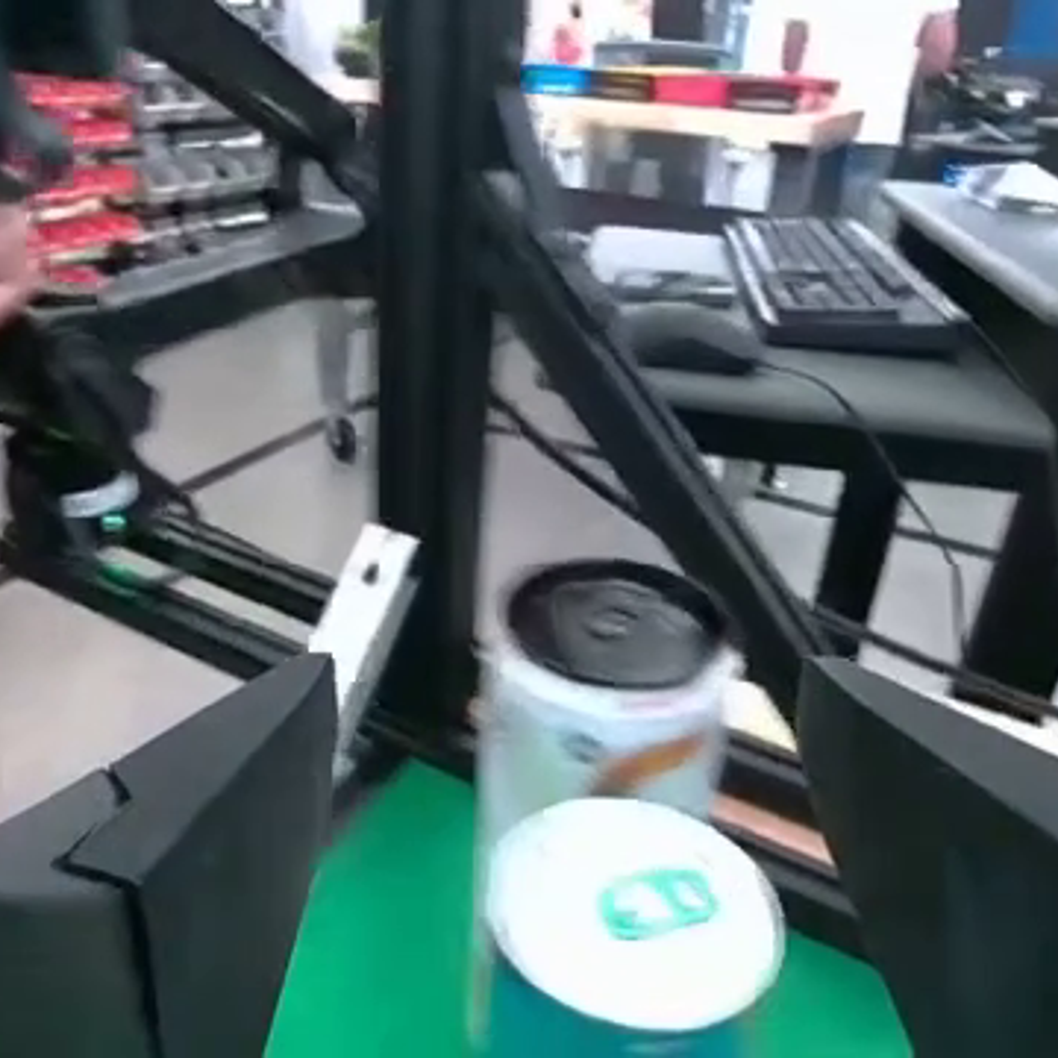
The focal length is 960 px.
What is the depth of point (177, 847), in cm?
6.4
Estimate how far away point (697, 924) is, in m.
0.168
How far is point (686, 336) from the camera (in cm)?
71.0
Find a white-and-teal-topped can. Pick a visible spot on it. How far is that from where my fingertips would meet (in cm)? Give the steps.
Where the fingertips would meet: pixel (580, 700), depth ~ 10.9 cm
White-and-teal-topped can: pixel (633, 909), depth ~ 17.1 cm
Ahead = object depth - fingertip depth = 17.1 - 10.9 = 6.2 cm
Right of the fingertips ~ 1.6 cm
Down from the fingertips ~ 4.8 cm
Total distance = sqrt(ahead**2 + right**2 + down**2) = sqrt(6.2**2 + 1.6**2 + 4.8**2) = 8.0 cm
